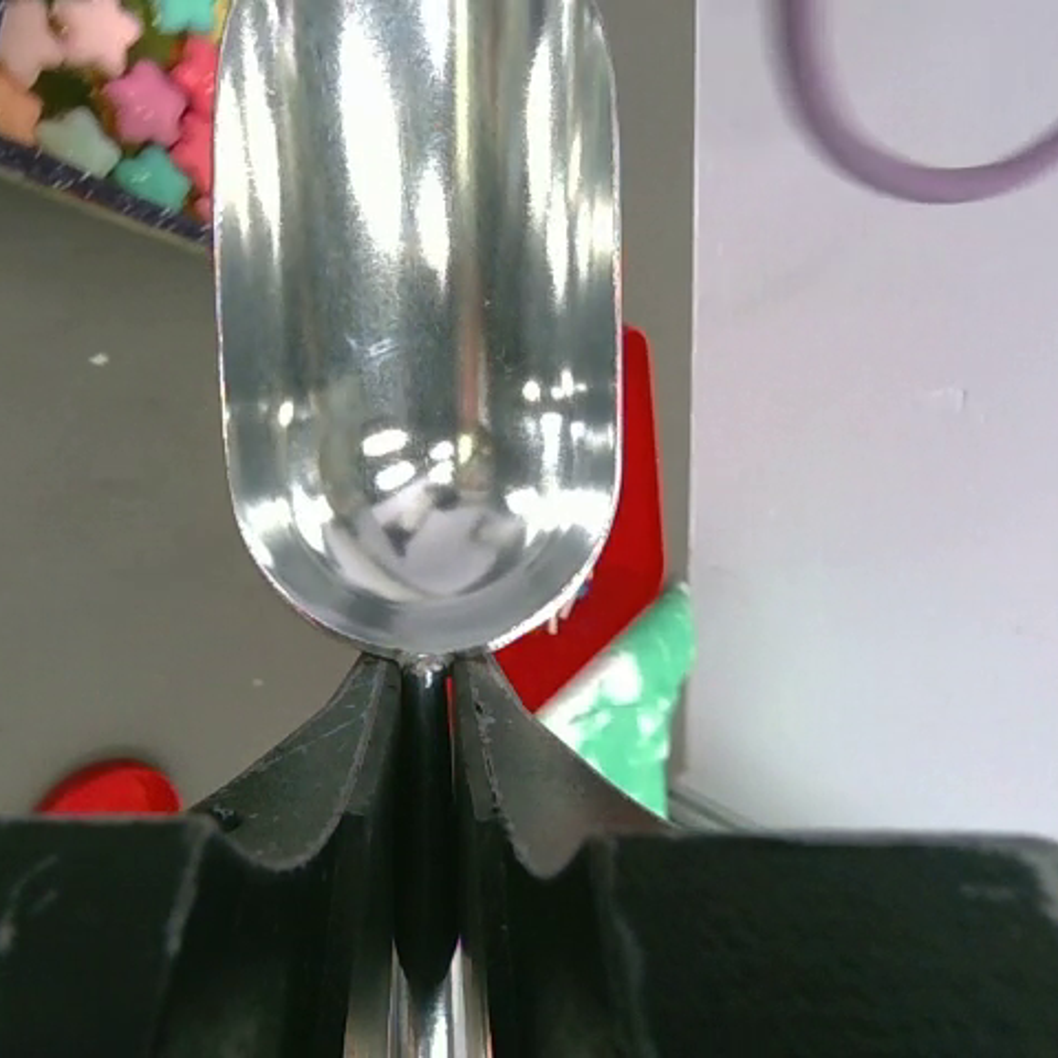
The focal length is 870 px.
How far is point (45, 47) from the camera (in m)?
0.260
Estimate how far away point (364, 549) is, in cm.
12.6
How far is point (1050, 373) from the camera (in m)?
0.456
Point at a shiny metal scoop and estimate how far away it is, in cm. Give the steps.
Pixel: (419, 148)
Opposite edges: (219, 328), (618, 328)
Apparent size = 618 − 219 = 399 px
Actual size ≈ 5.7 cm
Distance from the camera = focal length × actual size ÷ apparent size = 870 × 5.7 ÷ 399 = 12.4 cm
